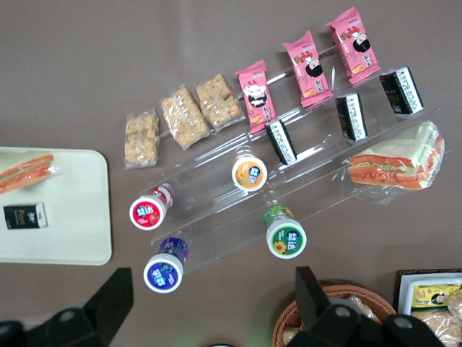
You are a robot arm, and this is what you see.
- which way to nudge the arm for the green gum at (x=286, y=237), left or right
Answer in JSON.
- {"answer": "right"}
- What's the approach distance from the fingertips to the green gum at (x=286, y=237) (inches)? Answer in JSON.
- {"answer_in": 9}
